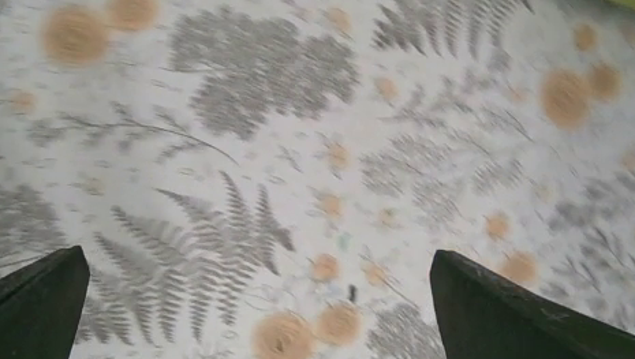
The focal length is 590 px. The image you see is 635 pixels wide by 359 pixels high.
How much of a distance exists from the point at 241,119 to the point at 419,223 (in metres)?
0.148

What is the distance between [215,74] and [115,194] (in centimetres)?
10.2

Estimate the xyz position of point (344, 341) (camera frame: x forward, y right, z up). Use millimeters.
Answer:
(403, 18, -111)

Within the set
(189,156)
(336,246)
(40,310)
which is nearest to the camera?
(40,310)

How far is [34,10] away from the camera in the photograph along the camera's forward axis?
0.351 metres

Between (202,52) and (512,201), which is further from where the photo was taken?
(512,201)

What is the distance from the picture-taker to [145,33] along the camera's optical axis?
0.373 meters

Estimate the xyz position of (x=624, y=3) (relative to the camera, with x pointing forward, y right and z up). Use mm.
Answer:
(457, 227, 131)

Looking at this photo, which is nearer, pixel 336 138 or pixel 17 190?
pixel 17 190

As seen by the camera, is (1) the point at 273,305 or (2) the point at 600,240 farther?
(2) the point at 600,240

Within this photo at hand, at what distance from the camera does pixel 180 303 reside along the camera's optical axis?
367 millimetres

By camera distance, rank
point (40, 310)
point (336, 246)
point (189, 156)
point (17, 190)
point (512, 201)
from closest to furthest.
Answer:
point (40, 310) < point (17, 190) < point (189, 156) < point (336, 246) < point (512, 201)

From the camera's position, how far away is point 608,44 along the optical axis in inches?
19.63

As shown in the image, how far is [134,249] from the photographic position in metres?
0.360

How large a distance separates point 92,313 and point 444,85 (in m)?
0.292

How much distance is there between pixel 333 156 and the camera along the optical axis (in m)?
0.410

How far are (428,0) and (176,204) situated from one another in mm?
238

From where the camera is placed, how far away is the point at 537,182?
0.465 metres

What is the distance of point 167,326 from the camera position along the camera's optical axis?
0.364m

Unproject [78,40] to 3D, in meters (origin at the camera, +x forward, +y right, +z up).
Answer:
(0.358, -0.151, 0.088)

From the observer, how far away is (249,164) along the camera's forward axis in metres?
0.390

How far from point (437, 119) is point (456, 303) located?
0.320 meters

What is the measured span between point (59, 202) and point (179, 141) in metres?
0.084
